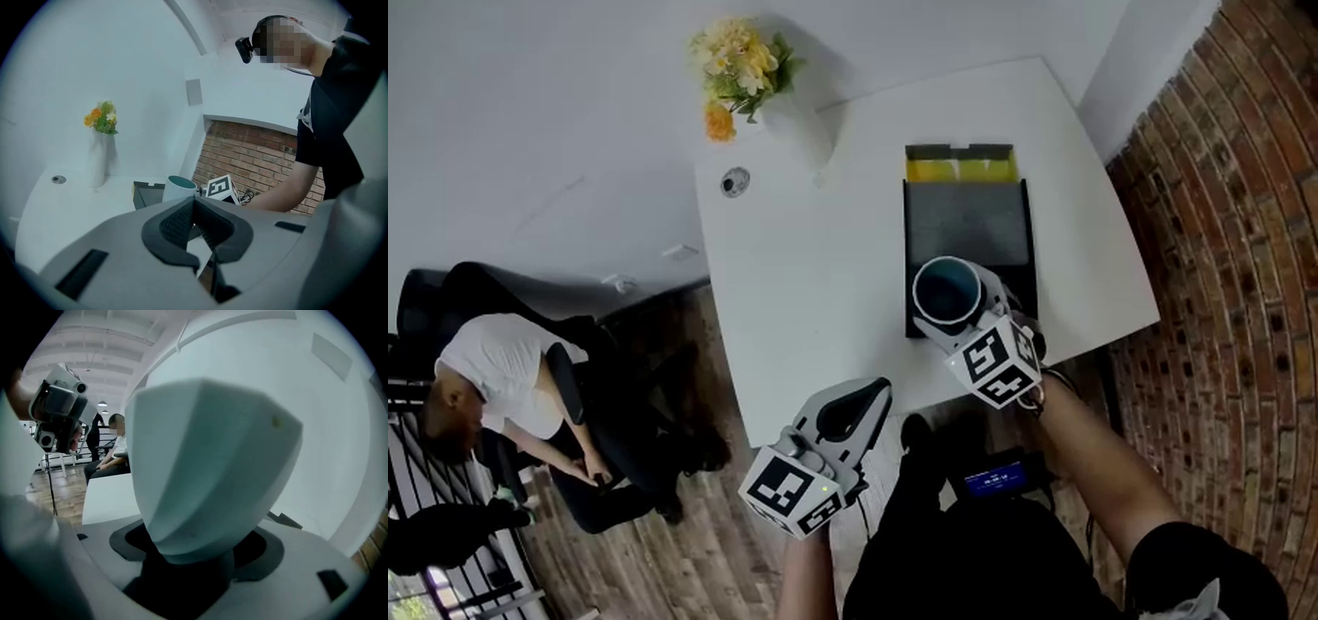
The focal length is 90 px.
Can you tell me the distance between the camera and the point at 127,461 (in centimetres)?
73.0

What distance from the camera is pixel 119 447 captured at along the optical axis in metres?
0.915

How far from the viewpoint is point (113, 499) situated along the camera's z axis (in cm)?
23.3

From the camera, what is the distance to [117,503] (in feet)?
0.724
